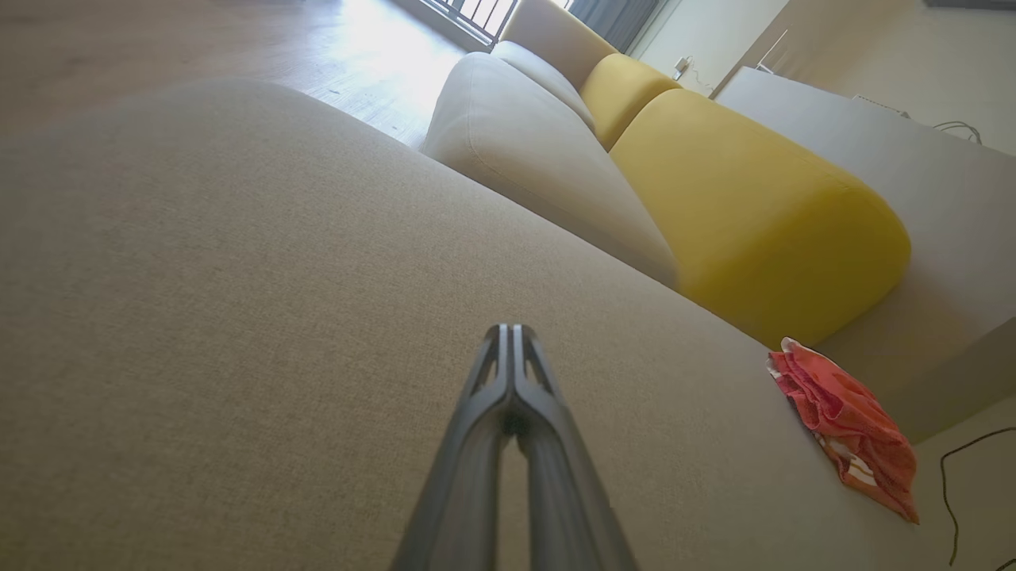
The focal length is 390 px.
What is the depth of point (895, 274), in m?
0.739
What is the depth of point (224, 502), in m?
0.146
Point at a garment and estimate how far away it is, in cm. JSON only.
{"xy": [850, 419], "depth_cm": 43.1}
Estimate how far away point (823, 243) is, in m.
0.727
